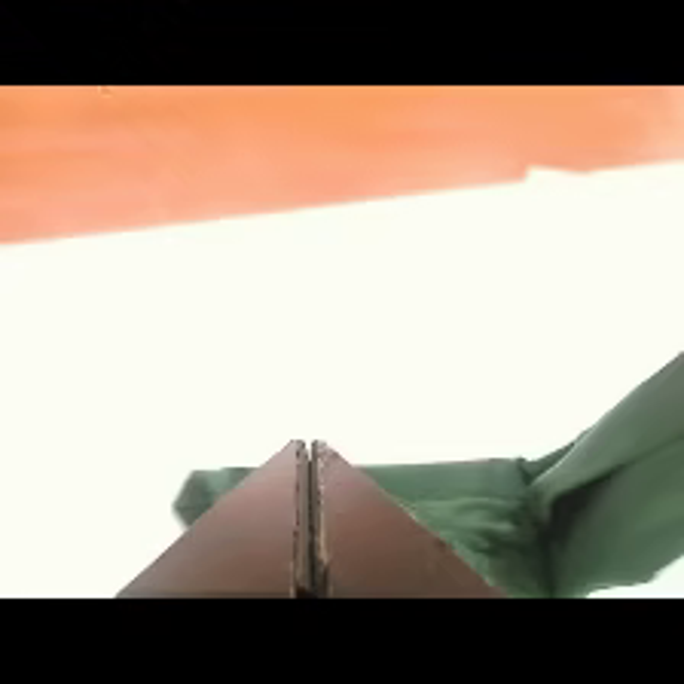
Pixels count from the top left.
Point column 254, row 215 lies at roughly 27.3 in from the camera.
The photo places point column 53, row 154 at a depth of 24.4 in.
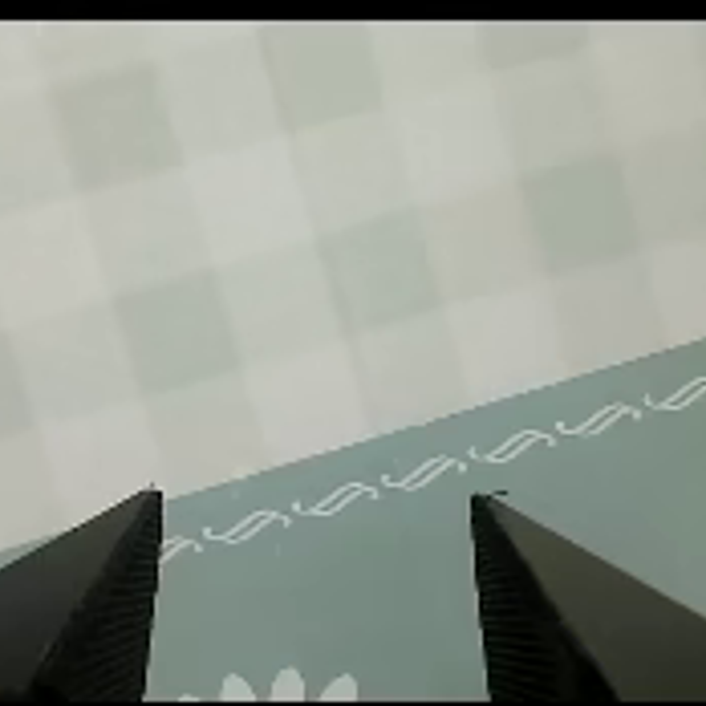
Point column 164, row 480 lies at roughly 14.3 in from the camera.
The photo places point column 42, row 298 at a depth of 14.0 in.
